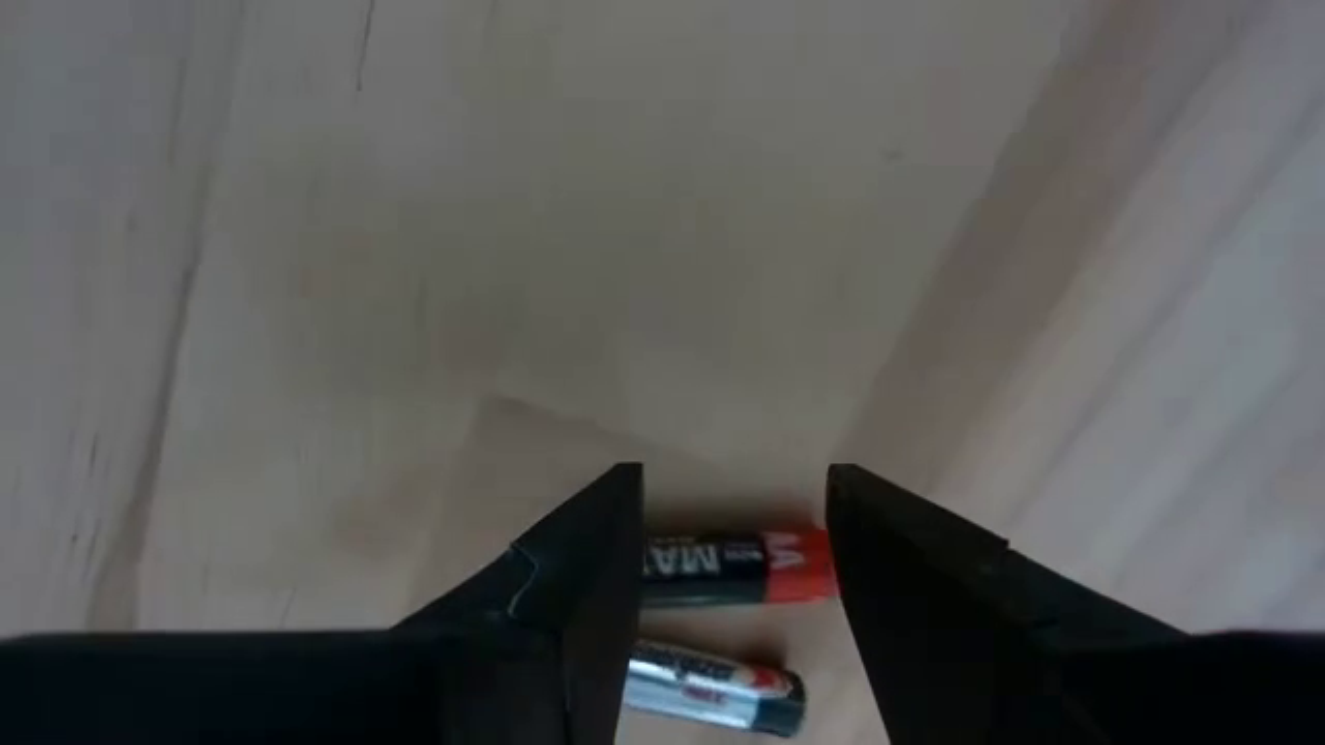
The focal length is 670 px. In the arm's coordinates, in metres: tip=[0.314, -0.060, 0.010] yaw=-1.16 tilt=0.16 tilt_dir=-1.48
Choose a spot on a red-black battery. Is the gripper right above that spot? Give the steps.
Red-black battery: at (735, 559)
Going straight down, the gripper lands at: (709, 435)
Offset right in the picture ≈ 0.004 m
Offset up in the picture ≈ -0.021 m
Picture right, in the arm's axes = (cos(yaw), sin(yaw)) = (cos(-1.16), sin(-1.16)) = (0.399, -0.917)
Picture up, in the arm's axes = (-sin(yaw), cos(yaw)) = (0.917, 0.399)
Move = offset right × picture right + offset up × picture up = 0.004 × (0.399, -0.917) + (-0.021) × (0.917, 0.399) = (-0.018, -0.012) m
Goal = tip + move = (0.314, -0.060) + (-0.018, -0.012) = (0.296, -0.072) m
Distance to move = √((-0.018)² + (-0.012)²) = 0.022 m
Lined up (within 0.02 m)? 0.022 ≥ 0.02, so no
